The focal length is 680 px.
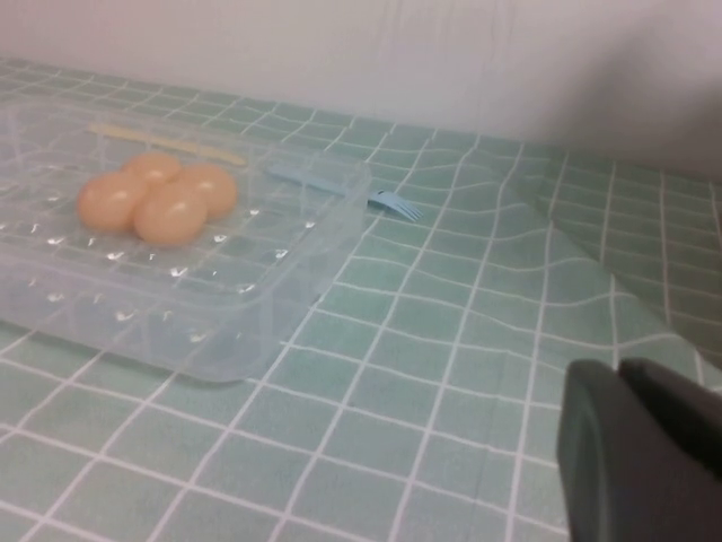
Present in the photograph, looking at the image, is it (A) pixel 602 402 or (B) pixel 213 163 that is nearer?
(A) pixel 602 402

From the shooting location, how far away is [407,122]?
76.6 centimetres

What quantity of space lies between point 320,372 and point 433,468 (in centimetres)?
8.8

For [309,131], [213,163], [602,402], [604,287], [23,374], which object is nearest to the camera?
[602,402]

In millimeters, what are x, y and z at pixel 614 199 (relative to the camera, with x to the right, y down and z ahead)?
(242, -73, 634)

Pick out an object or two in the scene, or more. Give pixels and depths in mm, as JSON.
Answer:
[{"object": "box", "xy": [226, 306], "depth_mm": 337}]

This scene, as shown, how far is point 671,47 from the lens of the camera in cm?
65.5

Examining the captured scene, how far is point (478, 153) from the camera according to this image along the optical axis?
0.704 meters

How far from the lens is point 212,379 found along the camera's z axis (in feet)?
1.200

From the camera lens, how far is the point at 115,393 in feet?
1.174

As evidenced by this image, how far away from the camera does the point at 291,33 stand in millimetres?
756

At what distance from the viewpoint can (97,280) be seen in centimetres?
34.5

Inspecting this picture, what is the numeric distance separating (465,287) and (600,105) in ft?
1.113

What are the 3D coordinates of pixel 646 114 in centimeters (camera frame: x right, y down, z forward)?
(29.7, -16.5, 69.2)

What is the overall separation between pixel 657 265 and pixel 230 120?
451mm

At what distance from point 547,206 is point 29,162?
44.5cm

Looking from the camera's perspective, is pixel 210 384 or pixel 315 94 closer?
pixel 210 384

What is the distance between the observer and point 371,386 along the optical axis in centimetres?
37.8
